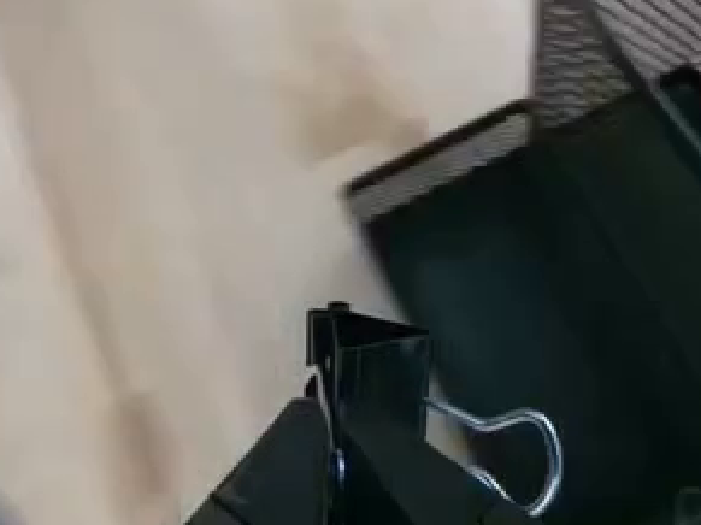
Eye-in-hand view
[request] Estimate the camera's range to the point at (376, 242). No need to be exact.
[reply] 23 centimeters
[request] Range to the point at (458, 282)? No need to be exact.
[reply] 23 centimeters
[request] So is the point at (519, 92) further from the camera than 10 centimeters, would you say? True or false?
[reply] true
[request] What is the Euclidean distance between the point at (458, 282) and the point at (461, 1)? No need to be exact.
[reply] 9 centimeters
